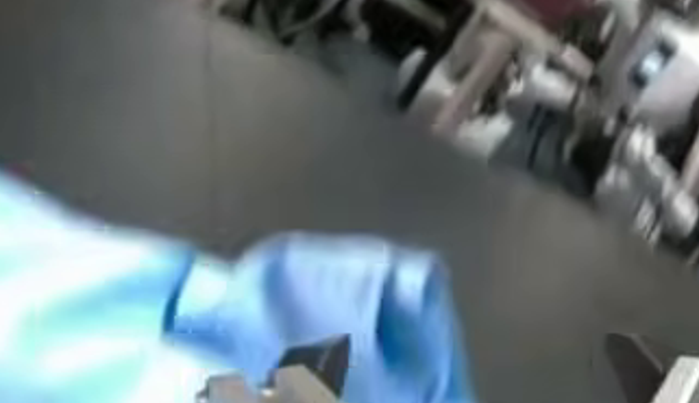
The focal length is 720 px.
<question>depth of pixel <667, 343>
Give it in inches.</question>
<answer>roughly 22.6in</answer>
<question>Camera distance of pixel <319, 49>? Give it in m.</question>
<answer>roughly 3.333m</answer>
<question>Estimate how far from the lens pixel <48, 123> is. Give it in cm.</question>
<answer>roughly 36.4cm</answer>
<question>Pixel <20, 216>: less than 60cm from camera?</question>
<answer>yes</answer>
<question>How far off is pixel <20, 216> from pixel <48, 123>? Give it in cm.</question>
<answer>roughly 9.5cm</answer>
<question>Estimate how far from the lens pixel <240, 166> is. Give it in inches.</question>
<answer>roughly 16.9in</answer>
